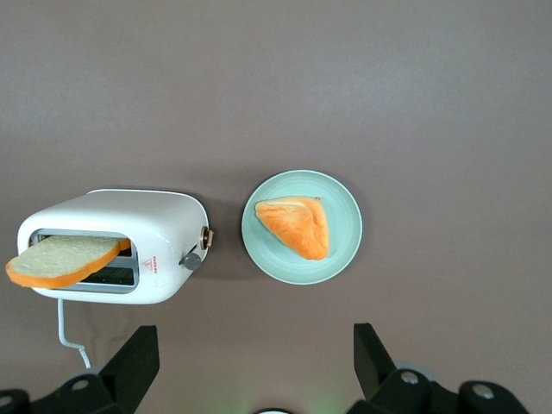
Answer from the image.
Operator: What's the length of the vector from point (131, 47) to point (288, 345) (m)?
Robot: As the crow flies, point (131, 47) to point (288, 345) is 0.586 m.
Operator: camera to point (288, 345) distance pls
Measure in m.
Robot: In camera coordinates, point (288, 345) has a depth of 0.632 m.
Operator: Is point (374, 316) nearer to the point the photo was taken from than point (21, 245)? Reply YES or NO.
Robot: NO
Operator: Find how much deeper point (455, 341) is than point (131, 47) in this image. Measure in m.
Robot: How much farther point (455, 341) is than point (131, 47) from the camera: 0.082 m.
Operator: Find the distance between point (42, 367) and point (374, 316). Measure in m.
Robot: The segment joining point (42, 367) and point (374, 316) has a length of 0.686 m.
Operator: Find the distance between point (455, 341) and point (21, 245). Measure in m.
Robot: Measured in 3D, the distance from point (455, 341) to point (21, 245) is 0.718 m.
Operator: How far is point (42, 367) from where the picture was taken (m)?
Robot: Point (42, 367) is at a depth of 0.686 m.
Operator: Would you say point (312, 292) sits under 0.29 m away from the camera? Reply YES or NO.
Robot: NO
